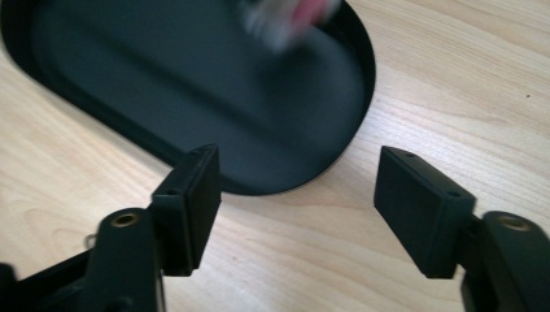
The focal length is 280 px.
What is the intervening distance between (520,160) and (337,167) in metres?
0.115

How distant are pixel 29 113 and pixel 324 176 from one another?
0.804 ft

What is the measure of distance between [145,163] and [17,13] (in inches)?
6.66

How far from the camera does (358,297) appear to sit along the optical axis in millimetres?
177

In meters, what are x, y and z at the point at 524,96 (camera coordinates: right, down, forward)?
(0.165, -0.039, 0.185)

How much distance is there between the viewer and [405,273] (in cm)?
17.6

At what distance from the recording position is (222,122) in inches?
8.13

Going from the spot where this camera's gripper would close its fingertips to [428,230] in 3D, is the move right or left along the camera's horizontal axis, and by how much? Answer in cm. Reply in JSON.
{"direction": "right", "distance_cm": 3.2}

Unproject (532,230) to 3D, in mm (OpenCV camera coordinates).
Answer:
(57, 17, 62)

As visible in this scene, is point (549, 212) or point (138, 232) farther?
point (549, 212)

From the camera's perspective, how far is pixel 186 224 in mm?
71

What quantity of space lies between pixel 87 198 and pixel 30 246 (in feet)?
0.183

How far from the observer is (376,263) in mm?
179

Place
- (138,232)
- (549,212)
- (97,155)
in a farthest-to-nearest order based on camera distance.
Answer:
1. (97,155)
2. (549,212)
3. (138,232)

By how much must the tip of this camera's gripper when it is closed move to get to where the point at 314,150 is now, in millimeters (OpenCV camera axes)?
(19, -10, 82)

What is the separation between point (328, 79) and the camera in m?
0.201

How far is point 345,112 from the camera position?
196 millimetres

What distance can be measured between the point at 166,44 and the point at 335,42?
13.1 cm

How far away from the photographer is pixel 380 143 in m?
0.191

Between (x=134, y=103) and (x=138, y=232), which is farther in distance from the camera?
(x=134, y=103)

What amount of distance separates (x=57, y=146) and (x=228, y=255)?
163 millimetres

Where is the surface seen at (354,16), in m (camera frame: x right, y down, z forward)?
(0.056, -0.097, 0.194)

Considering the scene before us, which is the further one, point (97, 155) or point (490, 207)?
point (97, 155)

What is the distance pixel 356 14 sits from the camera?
19.3 centimetres

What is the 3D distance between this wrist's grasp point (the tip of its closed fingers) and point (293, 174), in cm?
8.2

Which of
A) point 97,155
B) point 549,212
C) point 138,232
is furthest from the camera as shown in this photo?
point 97,155

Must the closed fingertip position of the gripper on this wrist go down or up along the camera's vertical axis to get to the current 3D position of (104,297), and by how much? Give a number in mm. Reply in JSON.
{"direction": "down", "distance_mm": 17}
